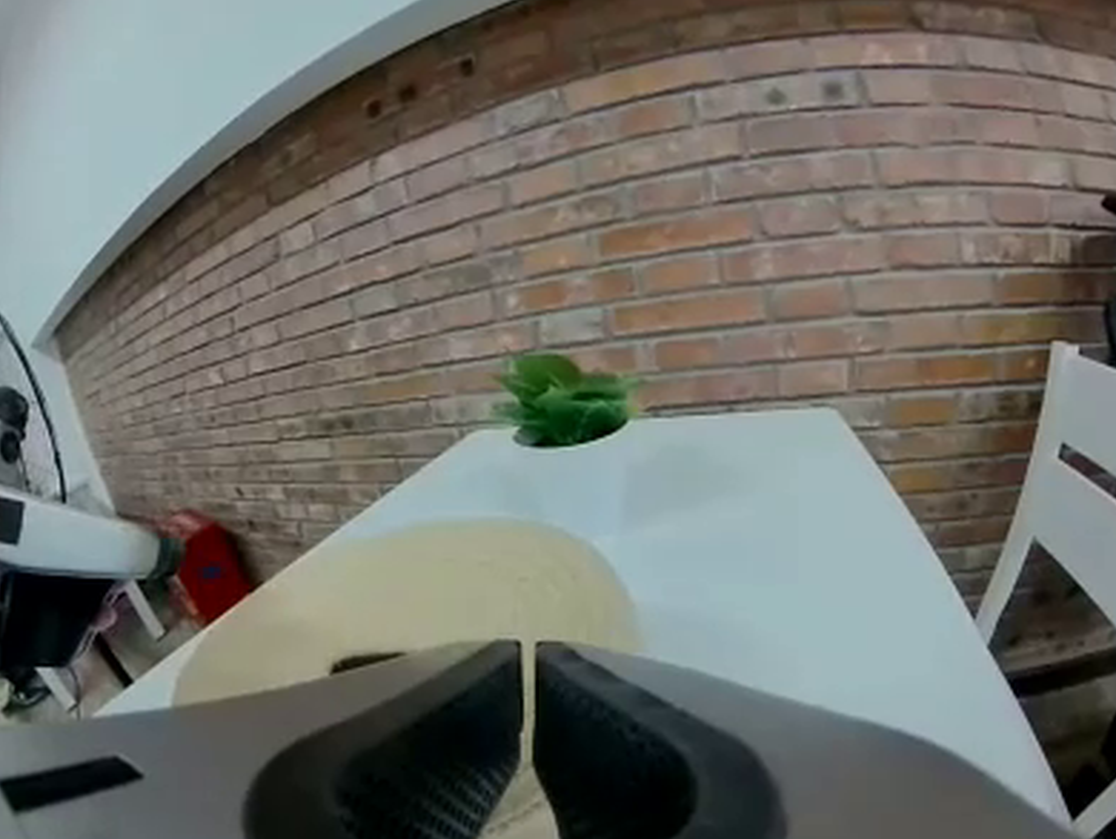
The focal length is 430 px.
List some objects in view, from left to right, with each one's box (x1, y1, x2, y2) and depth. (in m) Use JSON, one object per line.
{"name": "red bag", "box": [160, 510, 252, 624], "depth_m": 1.275}
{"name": "green potted plant", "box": [495, 352, 635, 447], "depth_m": 0.358}

